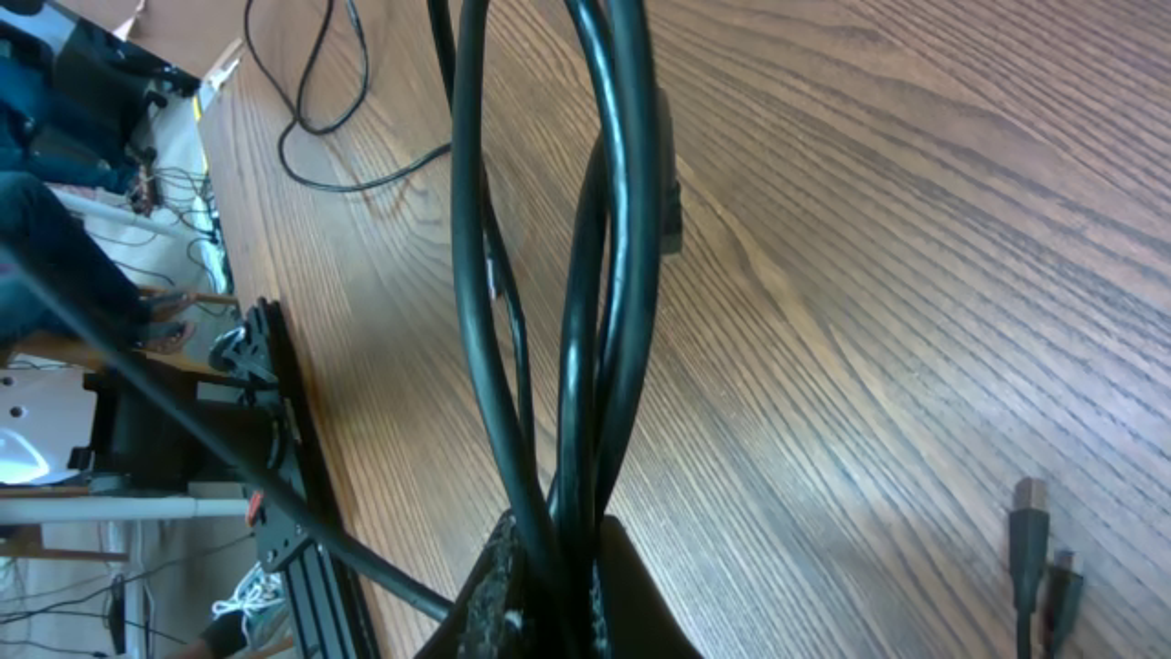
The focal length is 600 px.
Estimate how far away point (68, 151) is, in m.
2.800
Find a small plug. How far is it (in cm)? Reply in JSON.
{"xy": [1031, 513], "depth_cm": 23.6}
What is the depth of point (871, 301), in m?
0.287
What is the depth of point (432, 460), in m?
0.423
